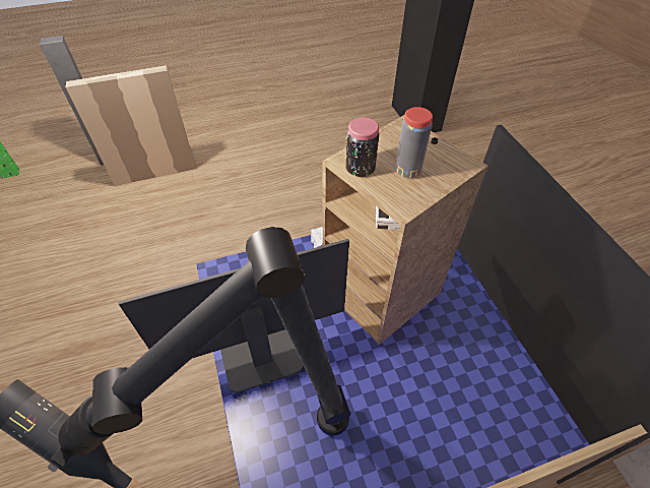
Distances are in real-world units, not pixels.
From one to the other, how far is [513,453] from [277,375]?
0.655 metres

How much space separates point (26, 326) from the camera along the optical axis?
6.957ft

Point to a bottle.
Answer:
(43, 433)

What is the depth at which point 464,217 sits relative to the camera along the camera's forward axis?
1.144 m

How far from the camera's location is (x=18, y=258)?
2.378 meters

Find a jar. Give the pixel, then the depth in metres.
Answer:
(413,141), 0.918 metres

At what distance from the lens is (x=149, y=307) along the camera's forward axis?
95.4 cm

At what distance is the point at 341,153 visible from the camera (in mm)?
1057

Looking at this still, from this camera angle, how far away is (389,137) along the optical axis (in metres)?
1.095

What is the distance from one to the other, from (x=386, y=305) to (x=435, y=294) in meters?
0.317

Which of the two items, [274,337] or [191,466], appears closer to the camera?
[274,337]

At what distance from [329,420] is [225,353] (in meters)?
0.395

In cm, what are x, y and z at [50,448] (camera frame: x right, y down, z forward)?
(-48.9, 36.4, 78.7)

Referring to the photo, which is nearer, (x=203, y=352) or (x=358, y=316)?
(x=203, y=352)

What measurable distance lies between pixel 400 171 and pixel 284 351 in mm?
646

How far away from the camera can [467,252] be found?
1914 mm

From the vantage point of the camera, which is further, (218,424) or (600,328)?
(218,424)

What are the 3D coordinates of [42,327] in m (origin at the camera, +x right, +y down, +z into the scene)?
(-1.355, 0.401, 2.117)

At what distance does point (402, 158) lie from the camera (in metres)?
0.963
